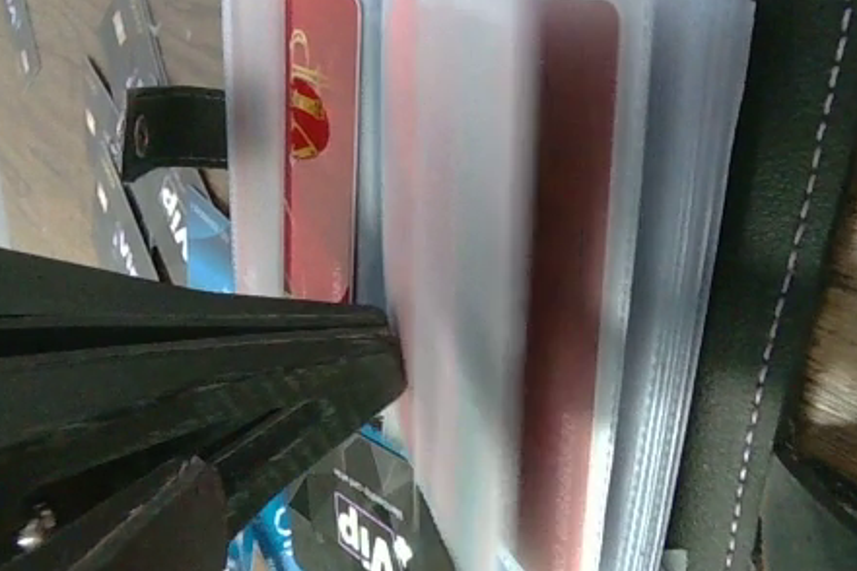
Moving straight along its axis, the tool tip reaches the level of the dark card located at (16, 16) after 13 inches.
